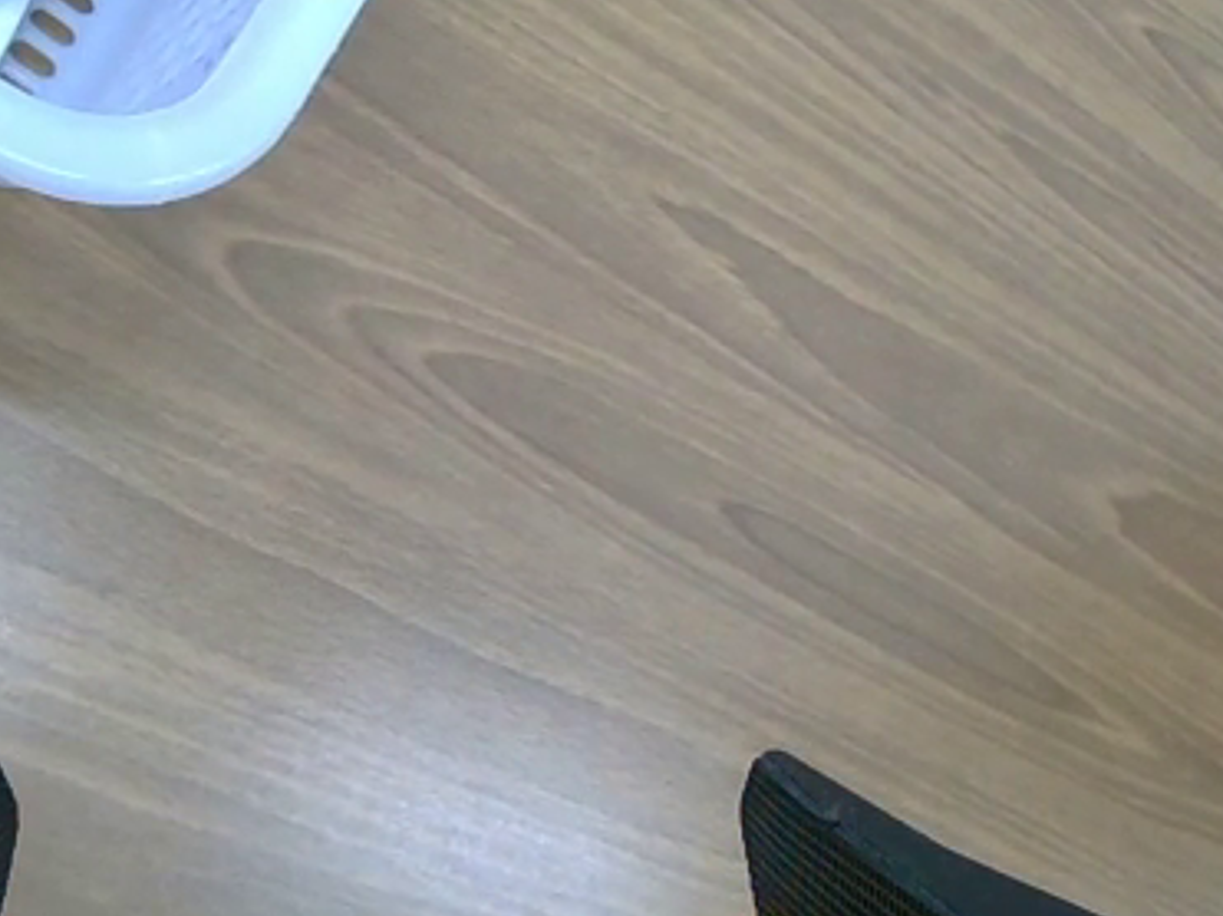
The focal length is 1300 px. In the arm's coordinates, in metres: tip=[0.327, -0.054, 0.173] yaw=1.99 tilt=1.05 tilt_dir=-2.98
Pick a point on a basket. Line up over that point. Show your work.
Basket: at (140, 8)
Spot straight below the gripper: (119, 789)
Offset right in the image: about -0.003 m
Offset up in the image: about 0.181 m
Image right, in the arm's axes = (cos(yaw), sin(yaw)) = (cos(1.99), sin(1.99)) = (-0.407, 0.913)
Image up, in the arm's axes = (-sin(yaw), cos(yaw)) = (-0.913, -0.407)
Move = offset right * image right + offset up * image up = -0.003 * (-0.407, 0.913) + 0.181 * (-0.913, -0.407) = (-0.164, -0.076) m
Goal = tip + move = (0.327, -0.054) + (-0.164, -0.076) = (0.163, -0.130) m
Length of the move = sqrt((-0.164)^2 + (-0.076)^2) = 0.181 m
Lined up before moving (within 0.02 m)? 0.181 >= 0.02, so no
